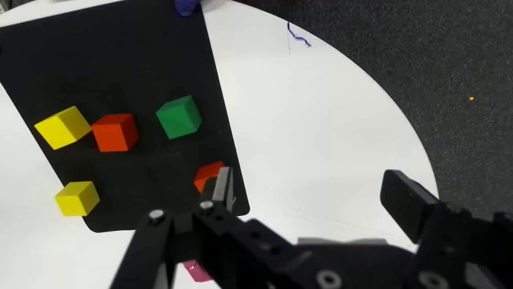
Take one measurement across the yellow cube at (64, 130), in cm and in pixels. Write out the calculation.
Real size ~ 5.1 cm
Edge pixels: (56, 113), (71, 143)
Apparent size = sqrt((71 - 56)**2 + (143 - 113)**2) = 34 px
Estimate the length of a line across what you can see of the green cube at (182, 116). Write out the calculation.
Real size ~ 6.3 cm
Edge pixels: (162, 125), (198, 110)
Apparent size = sqrt((198 - 162)**2 + (125 - 110)**2) = 39 px
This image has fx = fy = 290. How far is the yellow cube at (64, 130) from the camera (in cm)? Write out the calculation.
Distance from the camera = focal length * real size / apparent size = 290 * 5.1 / 34 = 43.5 cm
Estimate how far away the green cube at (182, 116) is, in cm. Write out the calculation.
Distance from the camera = focal length * real size / apparent size = 290 * 6.3 / 39 = 46.8 cm
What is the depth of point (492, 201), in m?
1.583
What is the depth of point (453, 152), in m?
1.451
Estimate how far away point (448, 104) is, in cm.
134.1
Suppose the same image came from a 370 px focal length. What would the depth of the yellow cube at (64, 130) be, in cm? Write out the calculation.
Distance from the camera = focal length * real size / apparent size = 370 * 5.1 / 34 = 55.5 cm
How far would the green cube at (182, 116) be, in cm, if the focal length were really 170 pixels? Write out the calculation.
Distance from the camera = focal length * real size / apparent size = 170 * 6.3 / 39 = 27.5 cm
